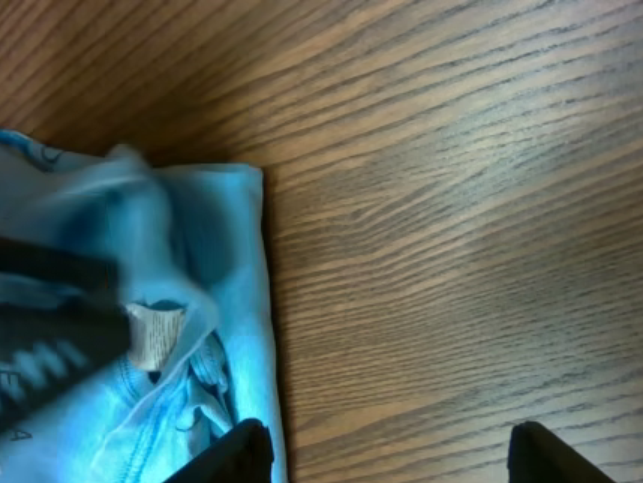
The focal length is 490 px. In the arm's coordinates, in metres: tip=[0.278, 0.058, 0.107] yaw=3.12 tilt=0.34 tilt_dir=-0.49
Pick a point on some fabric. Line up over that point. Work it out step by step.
Fabric: at (168, 219)
Where the gripper would land: (474, 278)
Gap right in the image ≈ -0.116 m
Gap up in the image ≈ 0.026 m
Image right, in the arm's axes = (cos(yaw), sin(yaw)) = (cos(3.12), sin(3.12)) = (-1.000, 0.022)
Image up, in the arm's axes = (-sin(yaw), cos(yaw)) = (-0.022, -1.000)
Move = gap right · image right + gap up · image up = -0.116 · (-1.000, 0.022) + 0.026 · (-0.022, -1.000) = (0.115, -0.029) m
Goal = tip + move = (0.278, 0.058) + (0.115, -0.029) = (0.393, 0.029) m
Length of the move = √(0.115² + (-0.029)²) = 0.119 m
Lined up before the move (within 0.02 m)? 0.119 ≥ 0.02, so no
